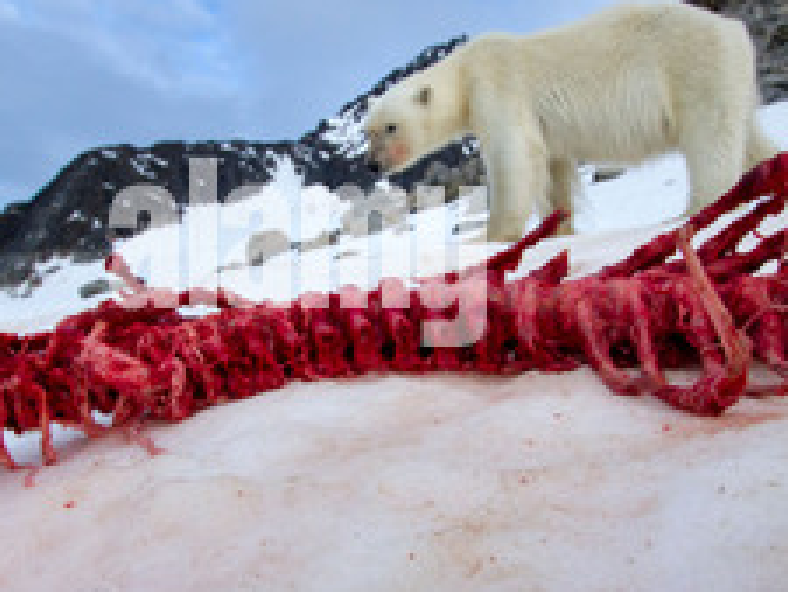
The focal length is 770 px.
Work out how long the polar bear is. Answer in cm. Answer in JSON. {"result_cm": 190}
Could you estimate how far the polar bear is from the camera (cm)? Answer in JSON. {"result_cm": 374}
